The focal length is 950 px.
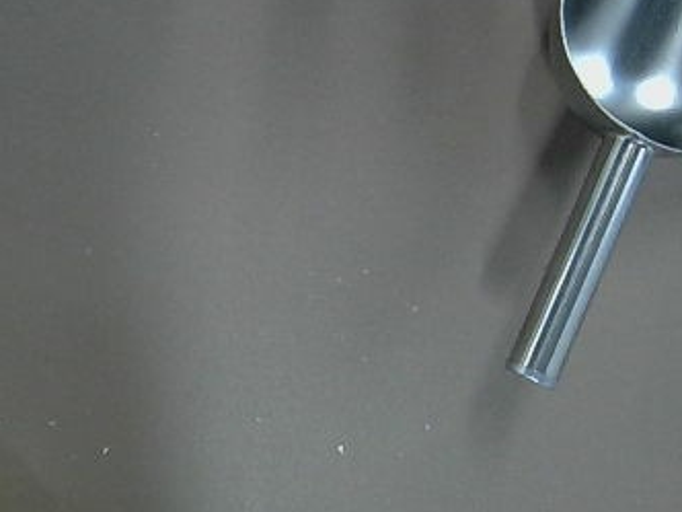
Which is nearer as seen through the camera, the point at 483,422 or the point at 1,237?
the point at 1,237

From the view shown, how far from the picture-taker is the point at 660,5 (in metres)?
0.364

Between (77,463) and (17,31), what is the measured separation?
177 millimetres

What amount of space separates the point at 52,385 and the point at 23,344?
0.068 ft

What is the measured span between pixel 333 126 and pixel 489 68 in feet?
0.219

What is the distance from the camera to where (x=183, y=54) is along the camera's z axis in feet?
1.220

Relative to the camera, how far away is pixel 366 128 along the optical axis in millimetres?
383

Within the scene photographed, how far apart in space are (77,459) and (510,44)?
24.4 centimetres

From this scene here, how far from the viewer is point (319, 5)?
1.231ft

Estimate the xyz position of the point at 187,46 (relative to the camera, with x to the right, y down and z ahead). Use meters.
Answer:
(-0.061, -0.083, 0.372)

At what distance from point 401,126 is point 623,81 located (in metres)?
0.085

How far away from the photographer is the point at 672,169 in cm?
39.9

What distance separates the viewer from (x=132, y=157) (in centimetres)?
37.5

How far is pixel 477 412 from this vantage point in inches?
15.88

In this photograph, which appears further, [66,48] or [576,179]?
[576,179]

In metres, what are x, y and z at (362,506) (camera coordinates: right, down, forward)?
(0.009, 0.105, 0.403)

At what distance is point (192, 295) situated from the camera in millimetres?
384

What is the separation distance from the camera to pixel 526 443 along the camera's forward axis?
1.336 ft

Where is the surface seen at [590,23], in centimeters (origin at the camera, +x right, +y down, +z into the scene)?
(9.1, -8.6, 35.6)

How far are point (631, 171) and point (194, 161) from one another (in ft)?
0.542

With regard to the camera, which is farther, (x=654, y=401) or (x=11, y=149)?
(x=654, y=401)
